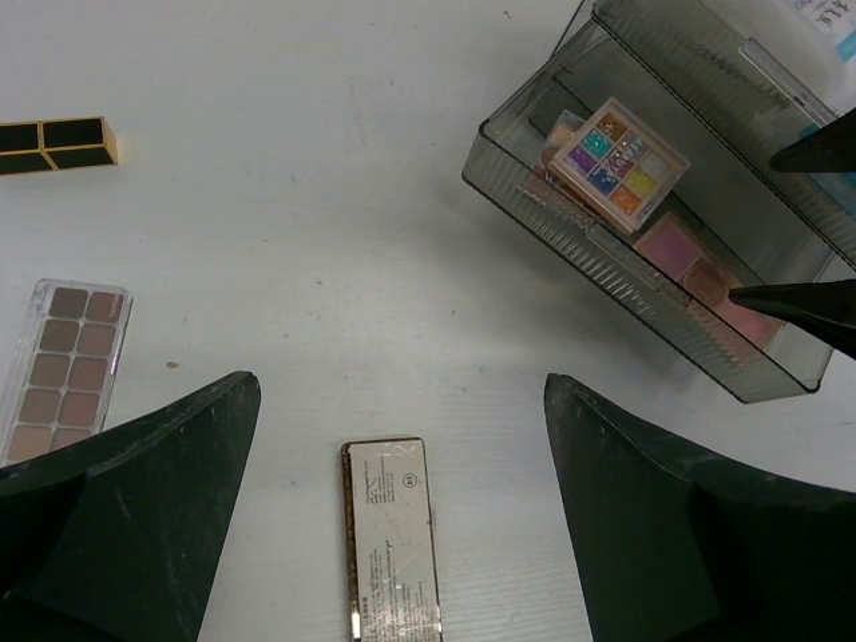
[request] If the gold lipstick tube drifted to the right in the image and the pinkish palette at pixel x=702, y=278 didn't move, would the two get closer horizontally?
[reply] Yes.
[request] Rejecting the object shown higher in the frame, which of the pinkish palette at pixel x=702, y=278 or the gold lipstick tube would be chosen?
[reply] The pinkish palette.
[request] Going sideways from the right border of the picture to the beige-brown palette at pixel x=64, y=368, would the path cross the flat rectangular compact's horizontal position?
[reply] Yes.
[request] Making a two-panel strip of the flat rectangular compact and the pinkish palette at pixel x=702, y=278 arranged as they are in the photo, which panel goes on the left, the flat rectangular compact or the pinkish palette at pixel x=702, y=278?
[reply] The flat rectangular compact.
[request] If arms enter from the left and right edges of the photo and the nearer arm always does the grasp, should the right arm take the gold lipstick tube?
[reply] No.
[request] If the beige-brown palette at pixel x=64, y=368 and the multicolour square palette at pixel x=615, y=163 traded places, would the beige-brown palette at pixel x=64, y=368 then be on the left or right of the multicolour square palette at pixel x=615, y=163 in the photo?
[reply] Right.
